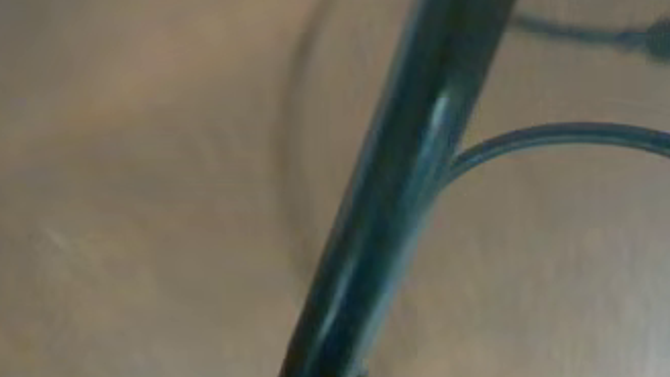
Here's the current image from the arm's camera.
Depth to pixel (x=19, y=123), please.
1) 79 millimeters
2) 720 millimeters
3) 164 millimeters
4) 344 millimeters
4) 344 millimeters
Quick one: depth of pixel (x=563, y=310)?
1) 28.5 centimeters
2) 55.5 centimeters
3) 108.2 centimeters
1) 28.5 centimeters
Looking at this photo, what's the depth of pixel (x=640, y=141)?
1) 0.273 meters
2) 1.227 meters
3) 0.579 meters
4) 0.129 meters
1) 0.273 meters
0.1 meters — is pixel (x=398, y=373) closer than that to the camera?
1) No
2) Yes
1) No
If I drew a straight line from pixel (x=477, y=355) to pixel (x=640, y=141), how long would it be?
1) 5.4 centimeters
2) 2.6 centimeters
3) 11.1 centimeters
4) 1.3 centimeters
3) 11.1 centimeters
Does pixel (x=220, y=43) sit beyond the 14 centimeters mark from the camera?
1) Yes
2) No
1) Yes
